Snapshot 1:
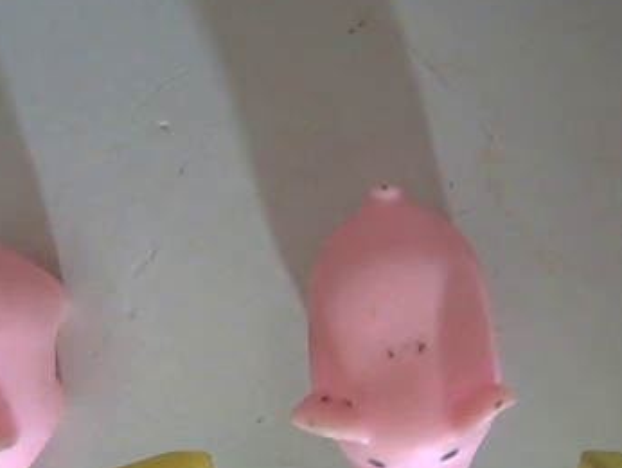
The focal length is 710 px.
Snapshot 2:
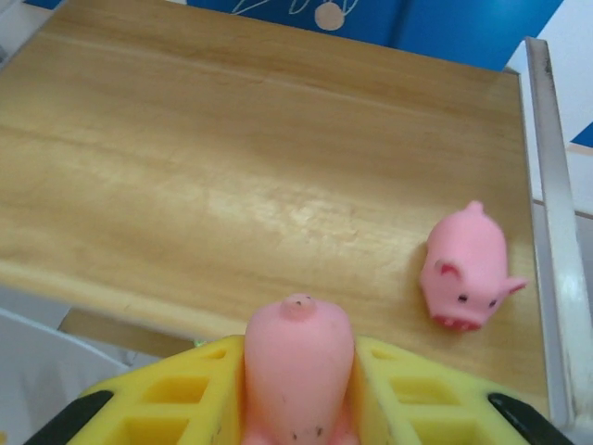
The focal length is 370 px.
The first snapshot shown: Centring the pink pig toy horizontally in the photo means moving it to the left.
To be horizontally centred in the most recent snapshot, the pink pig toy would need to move left.
